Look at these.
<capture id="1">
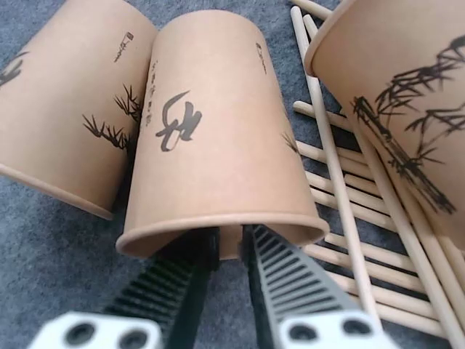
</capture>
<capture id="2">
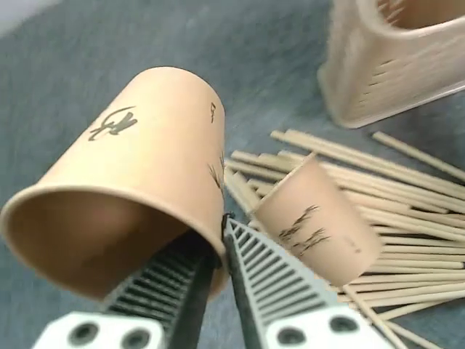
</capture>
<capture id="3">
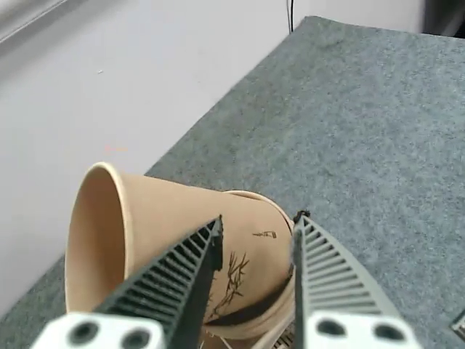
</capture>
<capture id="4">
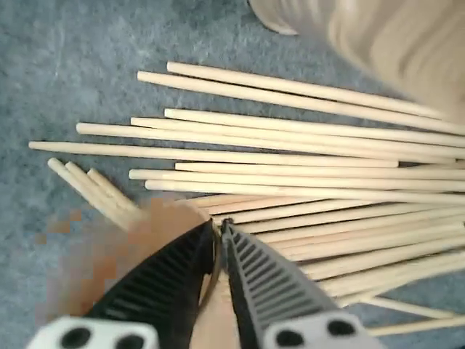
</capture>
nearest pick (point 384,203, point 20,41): Point 20,41
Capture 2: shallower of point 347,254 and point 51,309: Point 347,254
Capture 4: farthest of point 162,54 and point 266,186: Point 266,186
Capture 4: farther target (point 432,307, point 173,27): Point 432,307
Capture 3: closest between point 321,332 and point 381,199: Point 321,332
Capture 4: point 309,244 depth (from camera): 196 millimetres
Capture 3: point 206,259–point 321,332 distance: 50 millimetres
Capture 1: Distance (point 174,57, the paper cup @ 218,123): 38 millimetres
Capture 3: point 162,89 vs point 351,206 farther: Point 162,89
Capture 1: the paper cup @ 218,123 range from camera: 101 millimetres
